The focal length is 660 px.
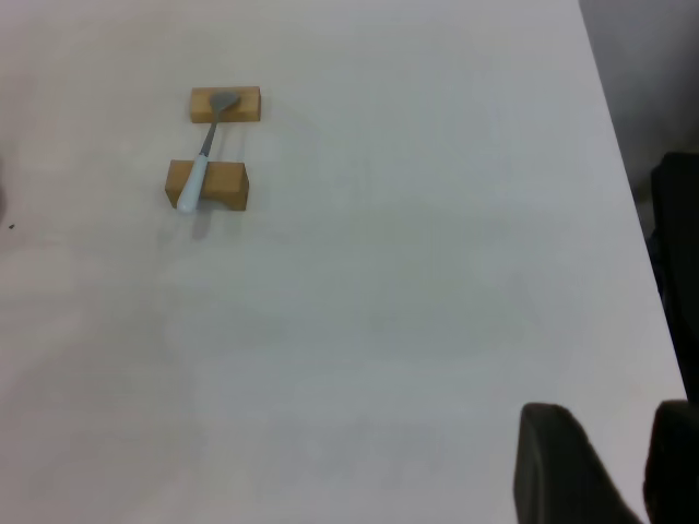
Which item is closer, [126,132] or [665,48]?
[126,132]

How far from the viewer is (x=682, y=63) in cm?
98.1

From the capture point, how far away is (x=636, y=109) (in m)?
1.065

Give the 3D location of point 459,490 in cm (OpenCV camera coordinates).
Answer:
(7.6, 14.7, 44.0)

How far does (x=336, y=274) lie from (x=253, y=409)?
0.400 feet

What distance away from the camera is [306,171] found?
565 millimetres

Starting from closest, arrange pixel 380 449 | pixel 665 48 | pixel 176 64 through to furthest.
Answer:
1. pixel 380 449
2. pixel 176 64
3. pixel 665 48

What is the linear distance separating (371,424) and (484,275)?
0.146 m

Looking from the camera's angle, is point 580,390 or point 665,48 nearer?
point 580,390

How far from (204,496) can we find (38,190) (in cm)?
29.6

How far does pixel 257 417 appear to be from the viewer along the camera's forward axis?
1.527 feet

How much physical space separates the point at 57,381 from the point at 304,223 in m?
0.218

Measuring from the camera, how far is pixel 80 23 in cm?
65.4

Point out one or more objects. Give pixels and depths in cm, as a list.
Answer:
- blue spoon (201,164): 52.6 cm

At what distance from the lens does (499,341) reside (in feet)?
1.606

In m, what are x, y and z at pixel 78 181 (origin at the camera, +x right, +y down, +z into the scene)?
(-0.224, -0.073, 0.564)

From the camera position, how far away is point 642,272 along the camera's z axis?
0.515 meters

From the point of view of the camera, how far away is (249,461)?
0.452 m
